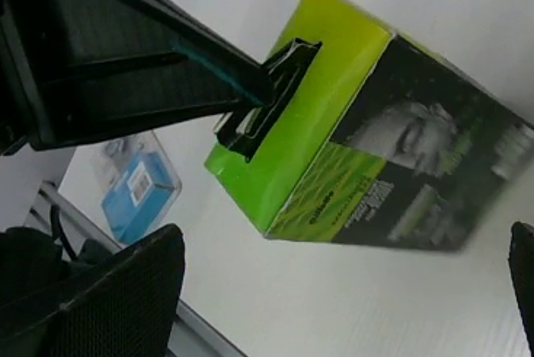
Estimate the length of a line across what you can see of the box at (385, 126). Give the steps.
True size ≈ 9.5 cm
Edges: (316, 241), (431, 53)
Apparent size = √((431 − 316)² + (241 − 53)²) = 220 px
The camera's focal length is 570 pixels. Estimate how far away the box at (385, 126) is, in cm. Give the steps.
Depth = focal length × true size ÷ apparent size = 570 × 9.5 ÷ 220 = 24.6 cm
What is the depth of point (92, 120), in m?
0.208
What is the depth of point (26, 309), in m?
0.091
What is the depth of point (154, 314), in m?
0.127
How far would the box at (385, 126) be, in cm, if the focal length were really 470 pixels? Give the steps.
Depth = focal length × true size ÷ apparent size = 470 × 9.5 ÷ 220 = 20.3 cm
